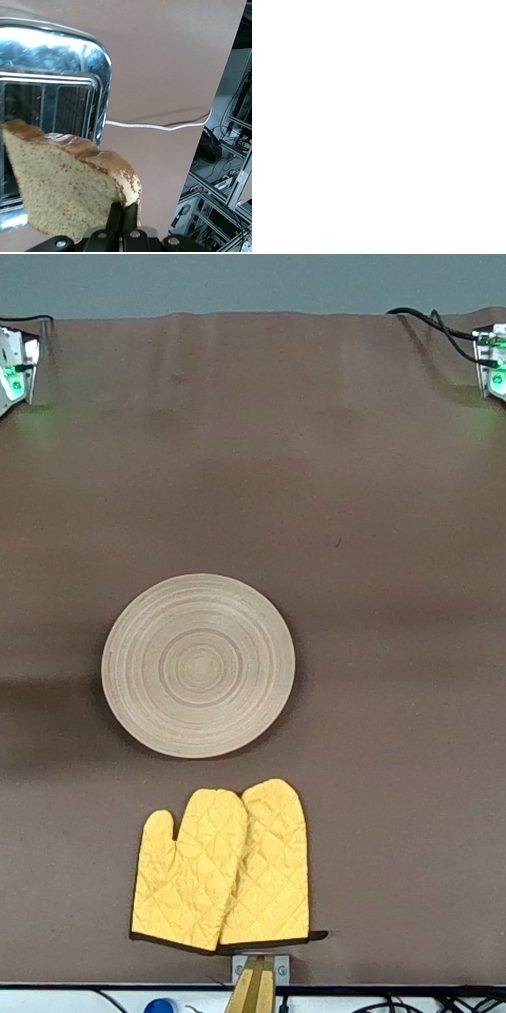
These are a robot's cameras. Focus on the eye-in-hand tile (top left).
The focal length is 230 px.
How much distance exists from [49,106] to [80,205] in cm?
12.5

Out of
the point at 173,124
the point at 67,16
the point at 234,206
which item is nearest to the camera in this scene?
the point at 67,16

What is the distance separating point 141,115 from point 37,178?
42.7 centimetres

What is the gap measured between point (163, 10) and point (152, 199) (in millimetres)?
587

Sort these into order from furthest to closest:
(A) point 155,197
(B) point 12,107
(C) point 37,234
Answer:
(A) point 155,197 > (C) point 37,234 > (B) point 12,107

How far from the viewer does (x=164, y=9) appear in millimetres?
489

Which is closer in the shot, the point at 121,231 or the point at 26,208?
the point at 121,231

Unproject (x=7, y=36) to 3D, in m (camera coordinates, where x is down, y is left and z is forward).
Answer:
(-0.074, 0.099, 0.201)

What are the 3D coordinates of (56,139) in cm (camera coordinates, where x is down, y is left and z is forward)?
(1.0, 5.1, 17.4)

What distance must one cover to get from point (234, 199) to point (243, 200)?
3.79 inches

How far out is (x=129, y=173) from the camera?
154mm

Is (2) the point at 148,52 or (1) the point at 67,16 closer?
(1) the point at 67,16

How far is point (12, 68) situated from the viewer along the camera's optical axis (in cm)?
21.2

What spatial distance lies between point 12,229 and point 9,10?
0.30 m

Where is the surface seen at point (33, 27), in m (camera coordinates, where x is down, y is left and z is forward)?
(-0.086, 0.081, 0.210)

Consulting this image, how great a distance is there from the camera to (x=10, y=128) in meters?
0.19

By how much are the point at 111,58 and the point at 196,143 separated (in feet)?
1.54

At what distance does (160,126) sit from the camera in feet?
2.12

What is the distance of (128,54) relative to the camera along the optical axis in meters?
0.49

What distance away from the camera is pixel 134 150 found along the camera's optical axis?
0.64m

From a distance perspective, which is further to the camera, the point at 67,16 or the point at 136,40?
the point at 136,40

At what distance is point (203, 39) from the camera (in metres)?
0.59

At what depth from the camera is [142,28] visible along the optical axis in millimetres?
481
